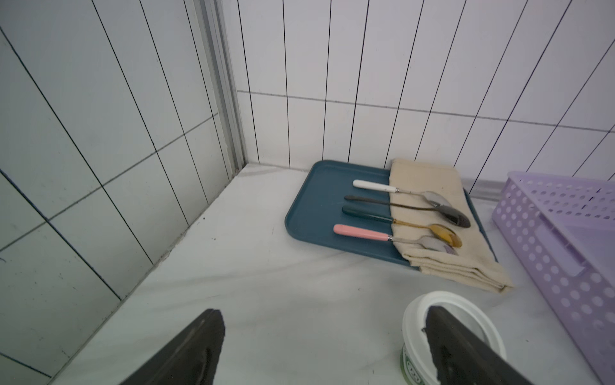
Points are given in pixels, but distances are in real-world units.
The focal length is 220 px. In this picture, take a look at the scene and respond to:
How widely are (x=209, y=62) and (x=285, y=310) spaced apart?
0.415 m

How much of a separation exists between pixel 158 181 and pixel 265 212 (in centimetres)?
16.7

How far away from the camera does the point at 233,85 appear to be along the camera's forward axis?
432mm

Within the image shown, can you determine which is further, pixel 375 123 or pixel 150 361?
pixel 375 123

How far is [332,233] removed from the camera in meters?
0.326

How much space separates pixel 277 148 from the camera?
1.610 feet

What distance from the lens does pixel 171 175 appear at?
0.350m

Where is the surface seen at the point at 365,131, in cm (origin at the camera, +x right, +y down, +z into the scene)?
(10.0, -11.6, 43.4)

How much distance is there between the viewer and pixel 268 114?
0.454 m

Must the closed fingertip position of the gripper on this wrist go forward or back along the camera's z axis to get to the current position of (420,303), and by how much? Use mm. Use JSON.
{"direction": "forward", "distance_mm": 93}

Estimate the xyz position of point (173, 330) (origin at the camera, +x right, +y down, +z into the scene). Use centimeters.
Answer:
(-14.8, 13.3, 22.3)

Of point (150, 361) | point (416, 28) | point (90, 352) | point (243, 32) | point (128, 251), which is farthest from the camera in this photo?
point (243, 32)

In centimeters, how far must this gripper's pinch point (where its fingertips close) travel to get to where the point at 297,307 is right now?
16.9

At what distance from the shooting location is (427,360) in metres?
0.156

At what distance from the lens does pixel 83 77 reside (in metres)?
0.224

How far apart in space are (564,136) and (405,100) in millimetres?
272

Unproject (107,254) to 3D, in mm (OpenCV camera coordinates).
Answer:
(-262, 72, 269)

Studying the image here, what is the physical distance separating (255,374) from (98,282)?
0.749 ft

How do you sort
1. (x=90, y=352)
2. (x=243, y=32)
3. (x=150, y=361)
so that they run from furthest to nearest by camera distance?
(x=243, y=32) > (x=90, y=352) > (x=150, y=361)

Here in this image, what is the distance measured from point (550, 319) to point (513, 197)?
164 millimetres

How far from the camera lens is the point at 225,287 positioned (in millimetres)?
261

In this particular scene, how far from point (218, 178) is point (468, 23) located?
1.657 feet

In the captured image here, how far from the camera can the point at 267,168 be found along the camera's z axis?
1.550ft

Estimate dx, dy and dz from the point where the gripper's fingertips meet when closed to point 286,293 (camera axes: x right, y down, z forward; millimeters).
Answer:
(-36, 62, 164)

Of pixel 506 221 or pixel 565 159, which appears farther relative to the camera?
pixel 565 159

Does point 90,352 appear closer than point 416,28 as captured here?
Yes

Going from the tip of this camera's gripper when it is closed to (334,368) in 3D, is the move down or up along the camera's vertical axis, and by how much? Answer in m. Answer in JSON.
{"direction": "down", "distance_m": 0.105}
